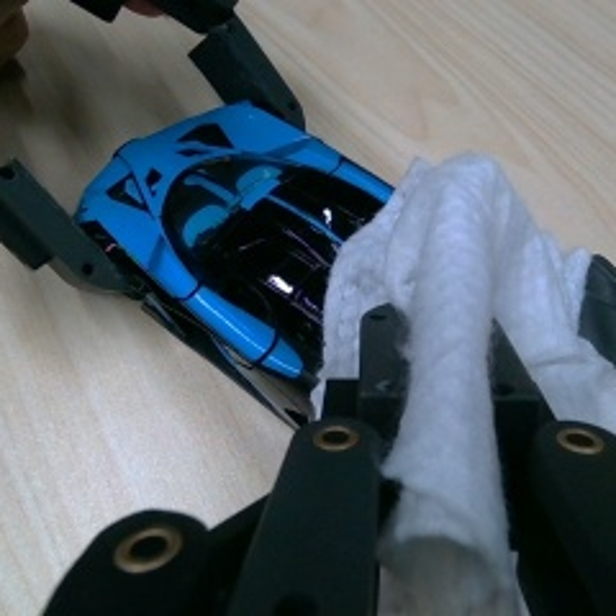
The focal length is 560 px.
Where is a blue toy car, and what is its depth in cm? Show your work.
Pixel: (224, 206)
Edges: (177, 332), (308, 136)
Size in the image = sqrt((308 - 177)**2 + (332 - 136)**2) = 236 px
Actual size ~ 6.5 cm
Depth = focal length * actual size / size in the image = 560 * 6.5 / 236 = 15.4 cm
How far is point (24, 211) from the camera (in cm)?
12.6
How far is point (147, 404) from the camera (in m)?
0.142
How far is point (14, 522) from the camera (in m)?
0.127
